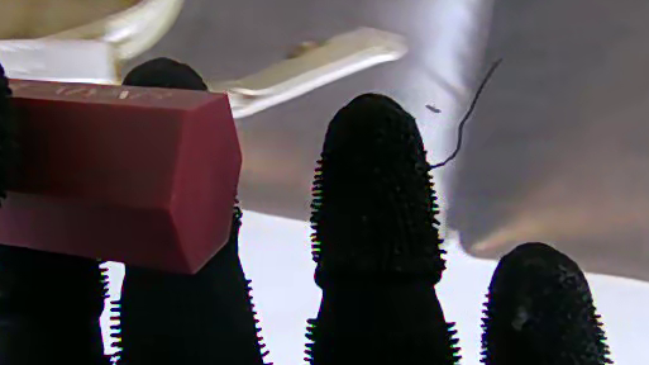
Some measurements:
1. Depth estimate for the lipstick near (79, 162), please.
Estimated at 99 mm.
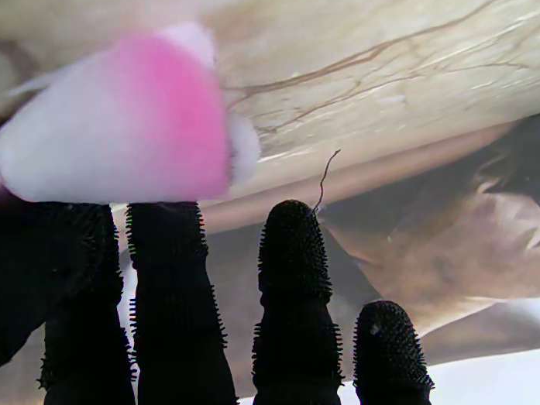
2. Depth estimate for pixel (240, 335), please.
Estimated at 460 mm.
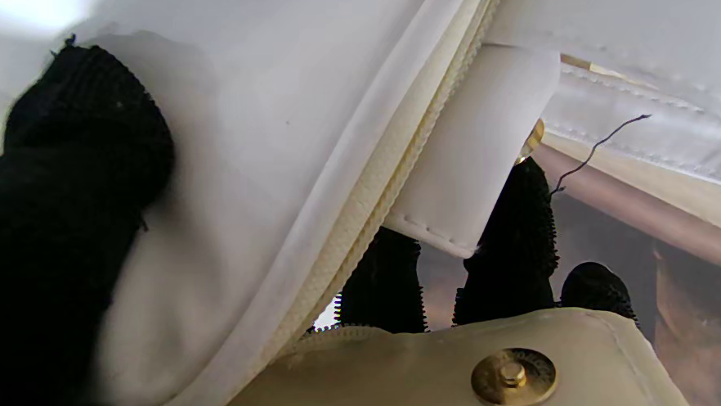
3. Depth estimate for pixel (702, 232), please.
Estimated at 389 mm.
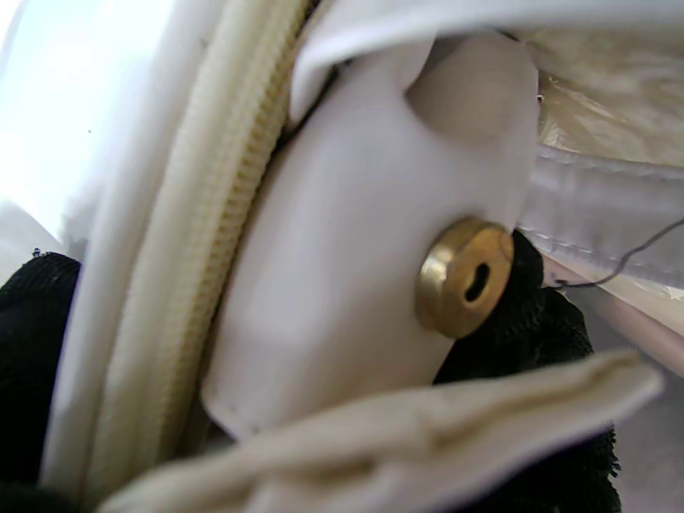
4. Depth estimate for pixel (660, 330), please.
Estimated at 369 mm.
